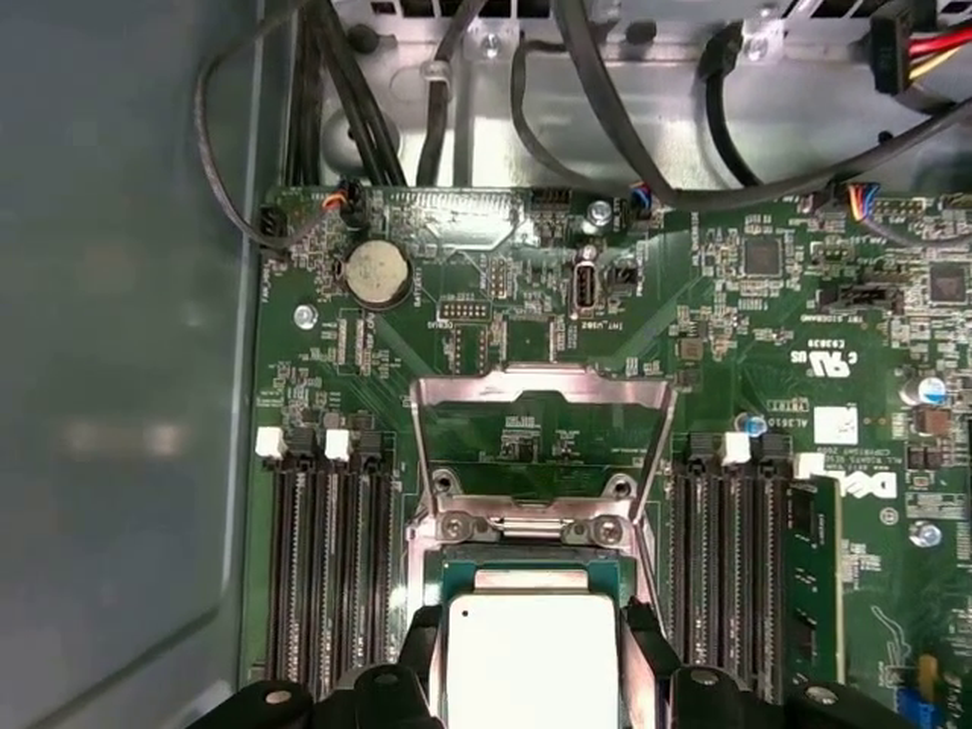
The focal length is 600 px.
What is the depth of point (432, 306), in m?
0.195
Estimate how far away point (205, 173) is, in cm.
16.2
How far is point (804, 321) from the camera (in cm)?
18.9
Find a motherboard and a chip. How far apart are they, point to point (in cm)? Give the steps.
Motherboard: pixel (775, 356), depth ≈ 18.9 cm
Chip: pixel (946, 277), depth ≈ 18.8 cm
Offset across the image ≈ 6.0 cm
Depth offset = 18.9 - 18.8 = 0.1 cm
Distance = sqrt(offset across the image^2 + depth offset^2) = sqrt(6.0^2 + 0.1^2) = 6.0 cm
